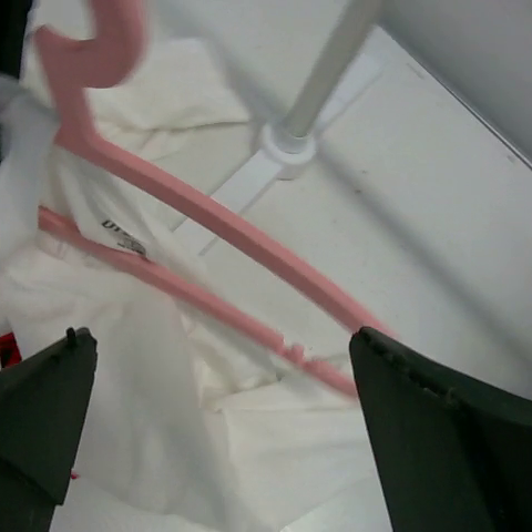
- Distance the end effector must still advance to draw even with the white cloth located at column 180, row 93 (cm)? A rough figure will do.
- 34 cm in the pointing direction.
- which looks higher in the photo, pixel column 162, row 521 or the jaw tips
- The jaw tips are higher in the photo.
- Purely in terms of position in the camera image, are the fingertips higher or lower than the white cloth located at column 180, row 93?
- The fingertips are lower in the camera image.
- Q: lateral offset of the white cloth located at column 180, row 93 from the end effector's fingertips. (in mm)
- It comes to 43 mm to the left.
